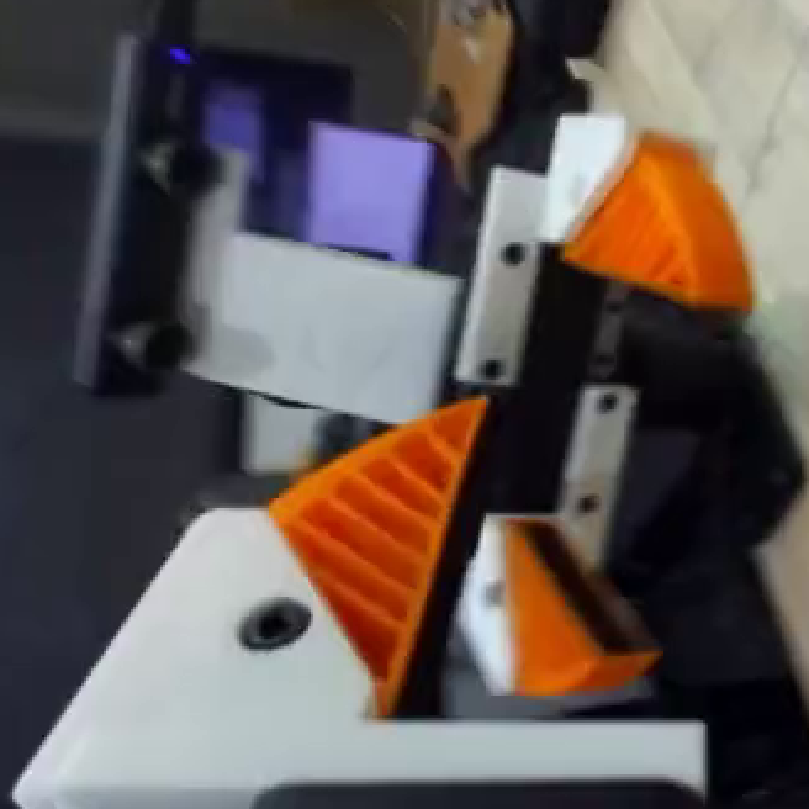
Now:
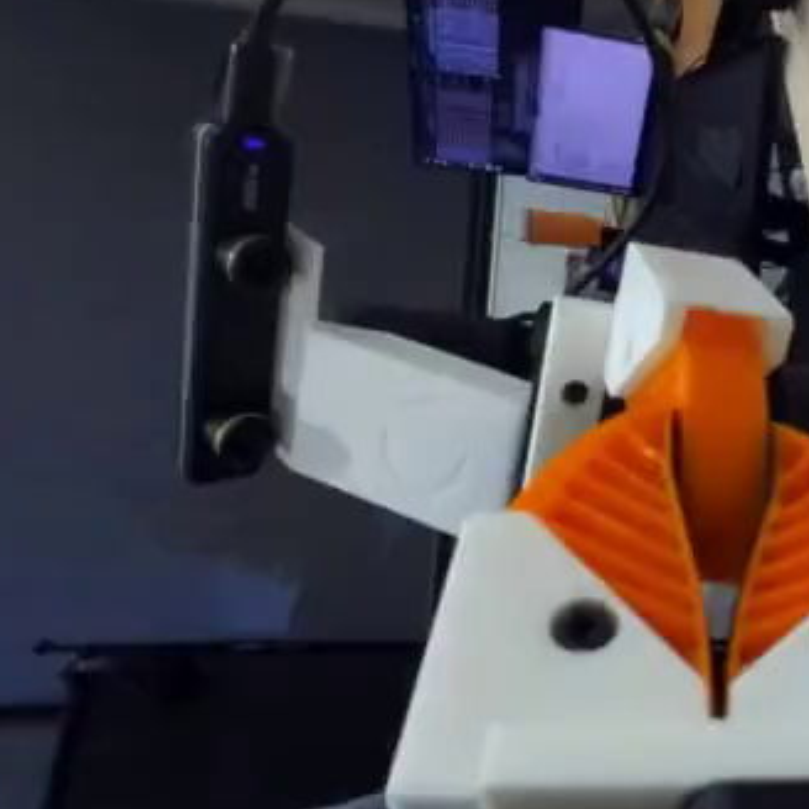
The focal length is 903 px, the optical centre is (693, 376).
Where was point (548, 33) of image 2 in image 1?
[316, 129]
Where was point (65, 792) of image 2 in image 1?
out of view
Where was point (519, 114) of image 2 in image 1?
[288, 207]
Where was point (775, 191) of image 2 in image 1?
hidden
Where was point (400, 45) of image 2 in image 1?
hidden
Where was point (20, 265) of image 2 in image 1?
out of view
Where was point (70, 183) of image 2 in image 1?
out of view
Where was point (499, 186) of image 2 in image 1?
hidden
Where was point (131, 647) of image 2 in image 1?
out of view
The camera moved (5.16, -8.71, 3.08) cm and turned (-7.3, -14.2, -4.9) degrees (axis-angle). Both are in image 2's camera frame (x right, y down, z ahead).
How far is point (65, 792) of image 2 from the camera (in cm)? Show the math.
Match in image 1: out of view, so can't triangulate
Estimated depth ~ 130.8 cm
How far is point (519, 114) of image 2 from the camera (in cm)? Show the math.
Match in image 1: (288, 207)
Lens distortion: small
Corrected for the turn = (288, 207) rotated by (7.3, 14.2, 4.9) degrees = (545, 77)
Parallax in y = 77 - 114 = -37 px
Pixels from centre = 77 - 376 = -299 px
Depth = (focal length * move down - pixels from centre * move ahead) / parallax = (903 * (-8.71) - (-299) * 3.08) / (-37) = (-7865.13 - (-920.92)) / (-37) = -6944.21 / (-37) = 187.7 cm
